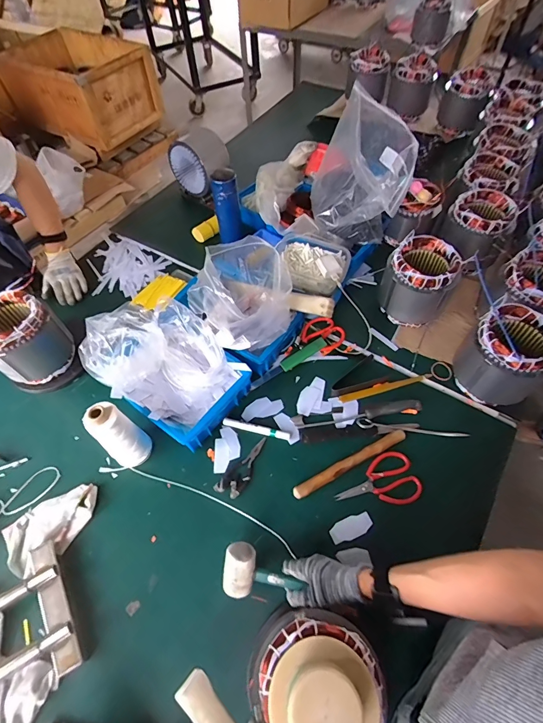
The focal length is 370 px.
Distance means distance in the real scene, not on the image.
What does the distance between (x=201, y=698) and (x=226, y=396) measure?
18.33 inches

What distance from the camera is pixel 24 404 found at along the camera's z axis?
0.808 metres

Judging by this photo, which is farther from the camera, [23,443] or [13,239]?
[13,239]

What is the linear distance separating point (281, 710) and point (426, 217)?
988mm

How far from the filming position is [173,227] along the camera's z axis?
1184mm

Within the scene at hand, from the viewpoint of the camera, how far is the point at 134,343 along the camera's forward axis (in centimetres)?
77.3

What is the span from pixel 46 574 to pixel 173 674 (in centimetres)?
25.5

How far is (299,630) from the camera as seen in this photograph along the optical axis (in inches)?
17.25

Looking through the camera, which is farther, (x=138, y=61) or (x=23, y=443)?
(x=138, y=61)

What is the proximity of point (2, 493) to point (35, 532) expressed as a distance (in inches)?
4.91

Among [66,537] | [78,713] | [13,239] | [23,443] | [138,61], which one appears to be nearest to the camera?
[78,713]

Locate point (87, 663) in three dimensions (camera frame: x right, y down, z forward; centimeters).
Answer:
(-27.9, 46.0, 55.7)

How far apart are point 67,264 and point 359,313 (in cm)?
79.5

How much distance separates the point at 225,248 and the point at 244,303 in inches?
4.91

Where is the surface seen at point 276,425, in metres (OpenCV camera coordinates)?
(0.011, 0.132, 0.757)

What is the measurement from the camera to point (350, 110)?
727mm

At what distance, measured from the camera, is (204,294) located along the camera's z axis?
25.89 inches

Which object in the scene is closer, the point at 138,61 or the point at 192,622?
the point at 192,622

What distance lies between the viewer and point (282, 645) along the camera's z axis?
0.435 metres

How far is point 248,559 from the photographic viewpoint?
0.570 meters

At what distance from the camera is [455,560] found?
43.1 cm

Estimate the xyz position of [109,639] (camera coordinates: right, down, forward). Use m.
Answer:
(-0.254, 0.438, 0.575)

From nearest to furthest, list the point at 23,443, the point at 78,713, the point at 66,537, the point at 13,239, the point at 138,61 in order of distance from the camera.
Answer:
the point at 78,713
the point at 66,537
the point at 23,443
the point at 13,239
the point at 138,61
